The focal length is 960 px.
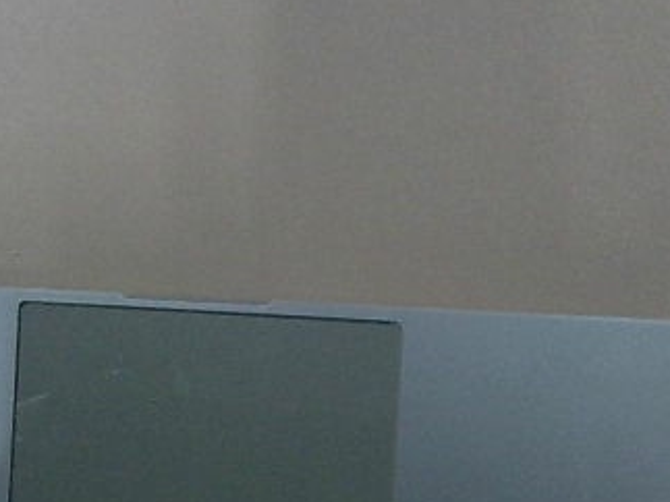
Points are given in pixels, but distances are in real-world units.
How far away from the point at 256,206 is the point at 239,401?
0.060 m

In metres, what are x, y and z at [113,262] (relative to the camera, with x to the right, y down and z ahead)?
(-0.073, 0.004, 0.315)

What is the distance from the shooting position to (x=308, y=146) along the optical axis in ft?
0.957

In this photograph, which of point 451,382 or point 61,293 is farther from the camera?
point 61,293

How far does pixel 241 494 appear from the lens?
0.925ft

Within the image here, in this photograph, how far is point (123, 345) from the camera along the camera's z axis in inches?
11.91

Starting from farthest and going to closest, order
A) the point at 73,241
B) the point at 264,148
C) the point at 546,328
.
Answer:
the point at 73,241 → the point at 264,148 → the point at 546,328

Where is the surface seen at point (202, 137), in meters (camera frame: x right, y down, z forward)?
(-0.042, -0.035, 0.306)

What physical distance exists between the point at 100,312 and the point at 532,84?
5.87 inches

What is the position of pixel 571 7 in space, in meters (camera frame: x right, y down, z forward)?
(0.063, -0.064, 0.266)

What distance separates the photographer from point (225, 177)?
30.1 cm

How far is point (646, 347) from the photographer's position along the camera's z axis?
0.245 m

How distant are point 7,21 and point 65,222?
0.075m

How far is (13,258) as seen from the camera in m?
0.331

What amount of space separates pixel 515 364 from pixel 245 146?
0.107 m

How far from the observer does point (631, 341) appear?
0.809ft

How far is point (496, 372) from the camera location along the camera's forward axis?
0.846 feet

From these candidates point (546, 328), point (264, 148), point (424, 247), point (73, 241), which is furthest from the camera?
point (73, 241)

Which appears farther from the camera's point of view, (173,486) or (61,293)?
(61,293)

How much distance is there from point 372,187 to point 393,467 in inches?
3.19

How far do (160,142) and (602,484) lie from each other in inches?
6.70

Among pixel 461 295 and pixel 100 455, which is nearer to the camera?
pixel 461 295

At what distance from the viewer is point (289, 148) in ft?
0.964
